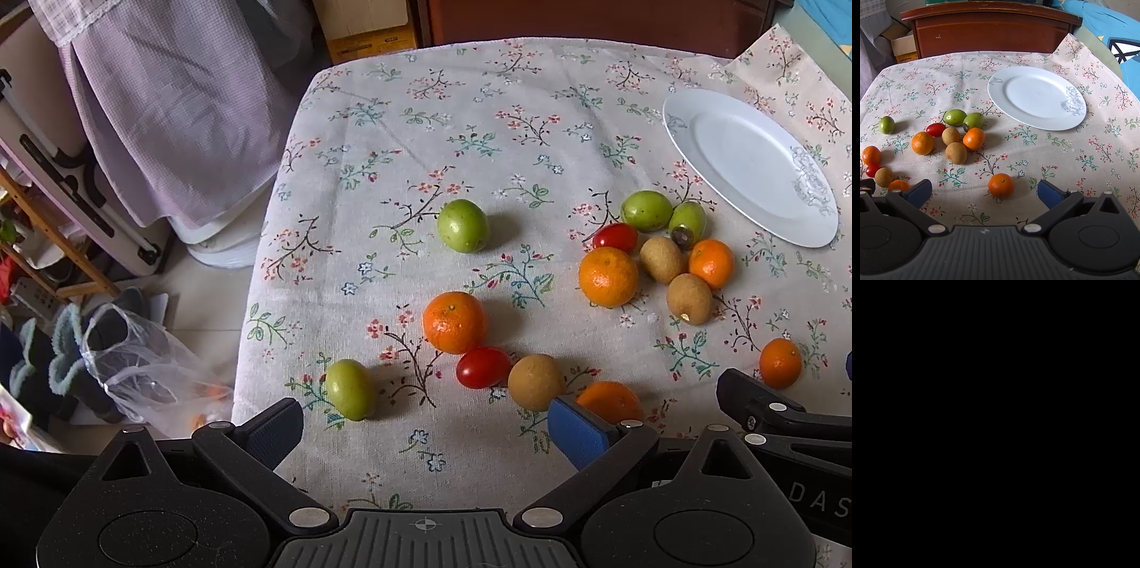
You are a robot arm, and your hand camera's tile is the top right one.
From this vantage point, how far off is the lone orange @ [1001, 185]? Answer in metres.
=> 0.174
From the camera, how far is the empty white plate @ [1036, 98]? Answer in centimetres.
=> 30.1
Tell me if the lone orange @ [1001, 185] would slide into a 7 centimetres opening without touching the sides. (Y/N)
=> Y
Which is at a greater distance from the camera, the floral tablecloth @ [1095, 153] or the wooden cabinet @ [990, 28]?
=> wooden cabinet
